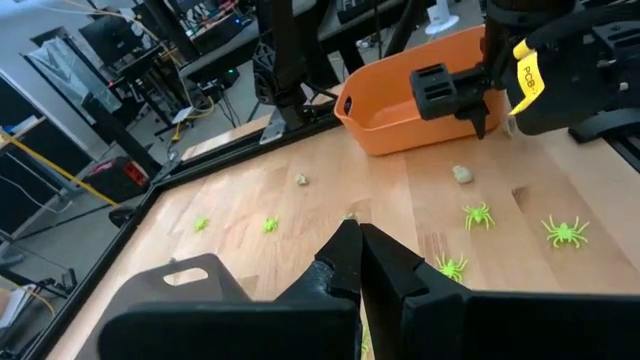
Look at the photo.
I want to know how far point 35,137 is from the camera. Measure in cm. Round it.
Answer:
About 350 centimetres
I want to know how far point 35,137 is from point 517,240. Measure in cm. Round it.
Answer:
About 464 centimetres
Using depth, how far is point 181,291 from point 86,17, in cm? Round it.
Answer:
About 441 centimetres
Estimate the distance between the camera and point 181,291. Measure in cm. Round it.
Answer:
About 35 centimetres
What depth does the camera see point 517,240 at, in cm? Round it.
Answer:
About 27 centimetres
depth of point 23,229
Measure in cm. Round it.
Answer:
About 348 centimetres
the depth at point 228,238, in cm? Round it.
Answer:
About 47 centimetres
